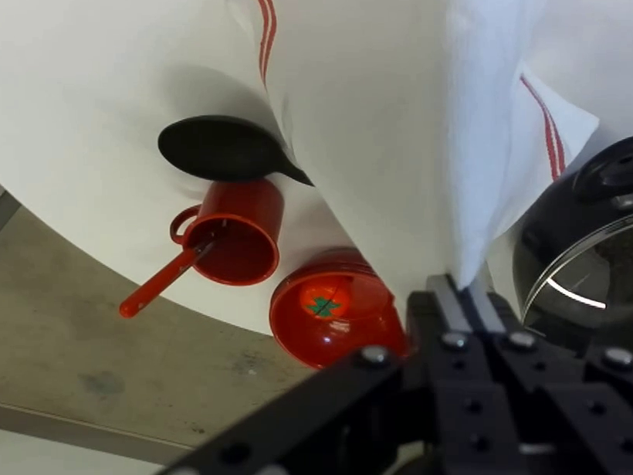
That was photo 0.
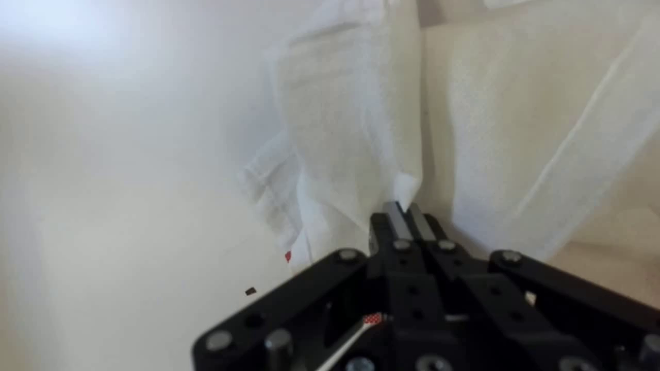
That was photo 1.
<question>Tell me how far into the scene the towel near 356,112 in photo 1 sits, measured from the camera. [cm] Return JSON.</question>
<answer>{"answer_cm": 17.2}</answer>
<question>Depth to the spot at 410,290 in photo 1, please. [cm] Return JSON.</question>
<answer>{"answer_cm": 9.7}</answer>
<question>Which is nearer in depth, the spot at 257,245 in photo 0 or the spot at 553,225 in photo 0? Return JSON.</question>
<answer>{"answer": "spot at 553,225 in photo 0"}</answer>
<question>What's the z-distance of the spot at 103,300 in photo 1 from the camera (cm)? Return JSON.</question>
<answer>{"answer_cm": 27.8}</answer>
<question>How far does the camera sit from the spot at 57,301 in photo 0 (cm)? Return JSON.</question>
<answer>{"answer_cm": 188.5}</answer>
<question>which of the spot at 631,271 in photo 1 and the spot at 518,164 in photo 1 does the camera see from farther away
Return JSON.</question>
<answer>{"answer": "spot at 631,271 in photo 1"}</answer>
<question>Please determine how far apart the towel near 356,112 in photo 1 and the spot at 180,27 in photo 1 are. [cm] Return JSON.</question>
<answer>{"answer_cm": 14.1}</answer>
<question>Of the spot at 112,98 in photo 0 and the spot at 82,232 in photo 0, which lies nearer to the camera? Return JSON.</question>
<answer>{"answer": "spot at 112,98 in photo 0"}</answer>
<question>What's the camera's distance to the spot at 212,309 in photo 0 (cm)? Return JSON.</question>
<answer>{"answer_cm": 69.9}</answer>
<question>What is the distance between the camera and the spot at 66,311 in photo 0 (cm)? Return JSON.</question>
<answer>{"answer_cm": 191.4}</answer>
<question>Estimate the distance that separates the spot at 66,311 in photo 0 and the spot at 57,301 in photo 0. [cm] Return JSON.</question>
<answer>{"answer_cm": 4.9}</answer>
